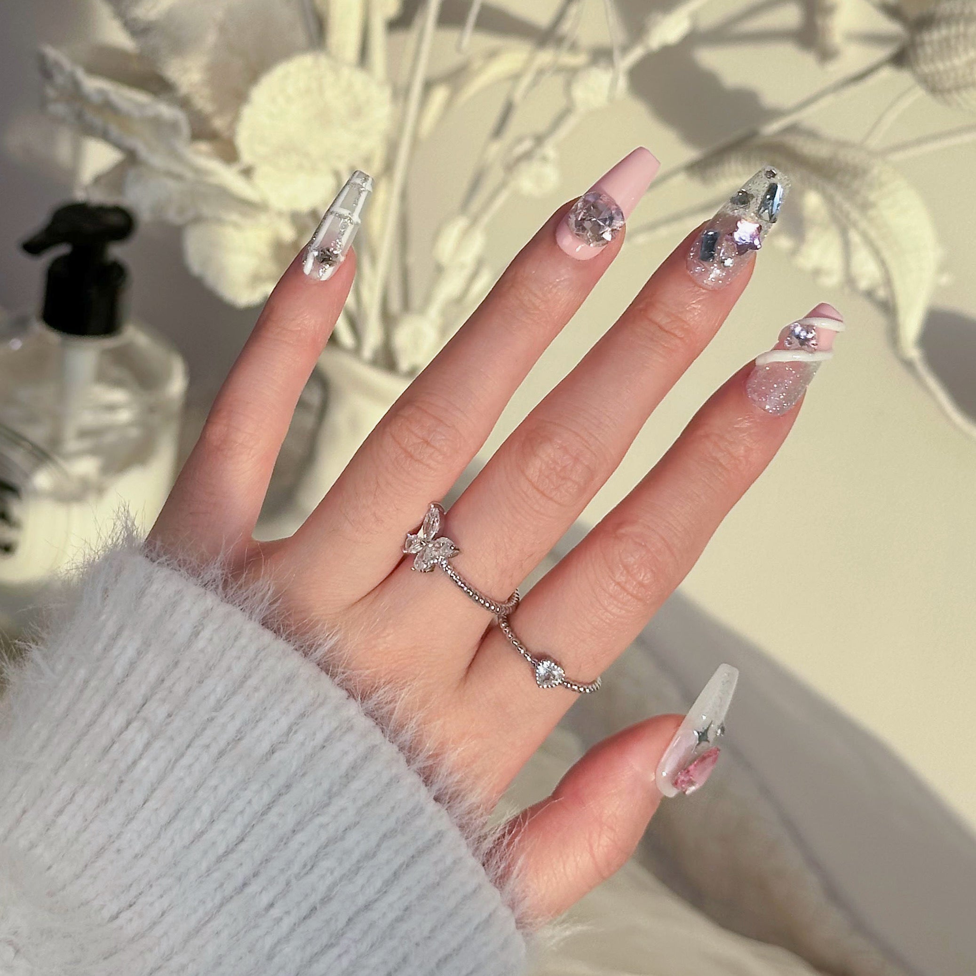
Question: What does the long coffin-shaped nail at (698, 737) measure lengthwise (inches)? Round it. Tell me briefly.
Answer: Physically, the long coffin-shaped nail at (698, 737) is about 1 inch in length.

Question: Roughly how long would you say the clear glitter nail at (738, 228) is (inches)? Round it. Tell me briefly.
Answer: At full length, the clear glitter nail at (738, 228) measures close to 1 inch.

Question: Wider than 0.9 inches? I mean the clear glitter nail at (738, 228).
Answer: No.

